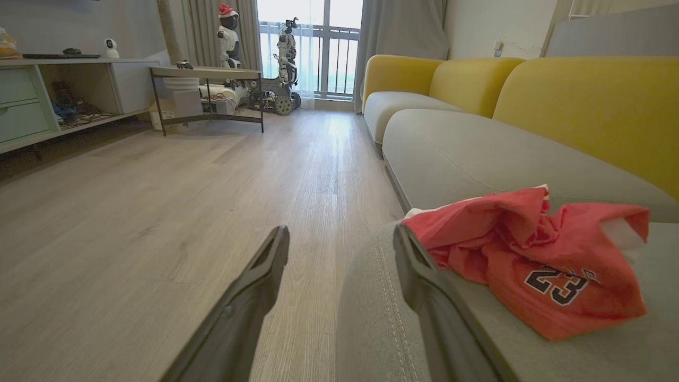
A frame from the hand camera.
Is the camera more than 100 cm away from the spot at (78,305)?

no

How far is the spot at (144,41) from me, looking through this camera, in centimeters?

234.5 cm

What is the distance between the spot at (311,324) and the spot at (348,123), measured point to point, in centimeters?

241.1 cm

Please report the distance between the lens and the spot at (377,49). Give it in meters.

3.234 m

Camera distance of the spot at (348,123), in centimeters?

279.3 cm

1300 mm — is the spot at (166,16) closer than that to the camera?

no

